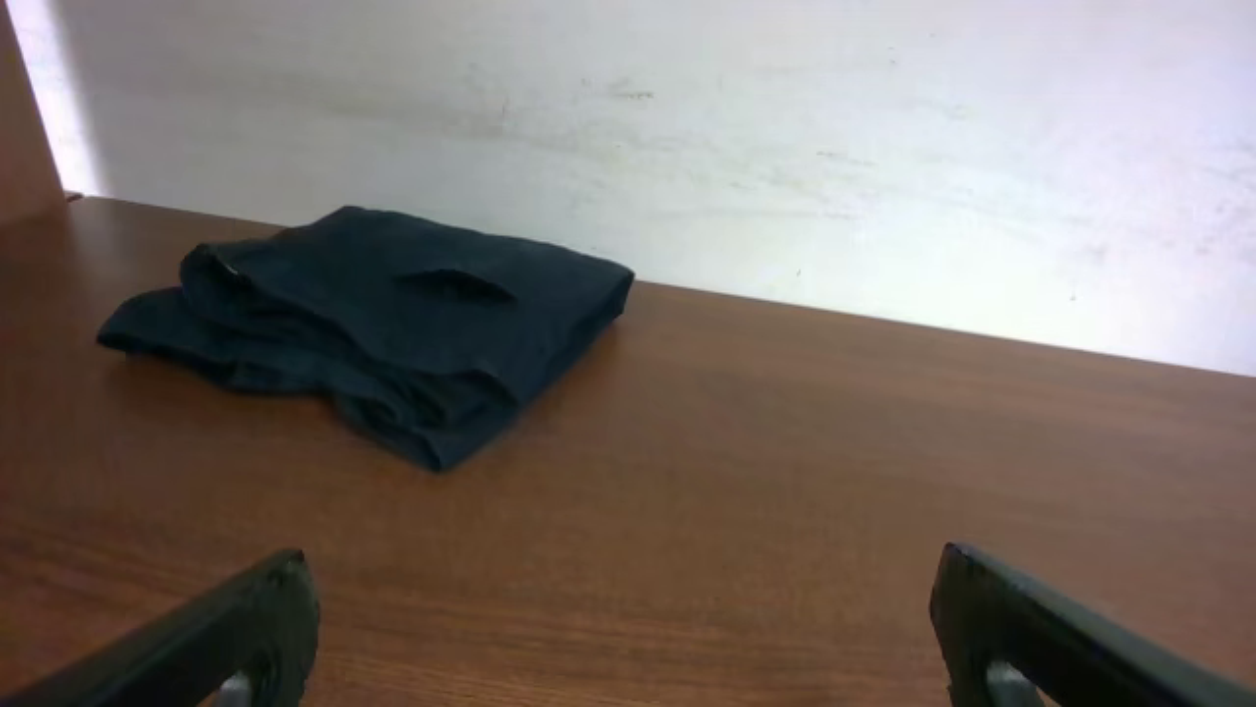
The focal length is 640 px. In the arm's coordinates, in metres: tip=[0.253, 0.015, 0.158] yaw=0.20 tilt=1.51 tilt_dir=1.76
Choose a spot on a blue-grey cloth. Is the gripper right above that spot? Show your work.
Blue-grey cloth: at (417, 317)
Going straight down, the gripper lands: below the image
Offset right in the image ≈ -0.126 m
Offset up in the image ≈ 0.319 m
Image right, in the arm's axes = (cos(yaw), sin(yaw)) = (cos(0.20), sin(0.20)) = (0.980, 0.199)
Image up, in the arm's axes = (-sin(yaw), cos(yaw)) = (-0.199, 0.980)
Move = offset right × image right + offset up × image up = -0.126 × (0.980, 0.199) + 0.319 × (-0.199, 0.980) = (-0.187, 0.288) m
New position = tip + move = (0.253, 0.015) + (-0.187, 0.288) = (0.066, 0.303) m
Length of the move = √((-0.187)² + 0.288²) = 0.343 m
Lined up (within 0.02 m)? 0.343 ≥ 0.02, so no
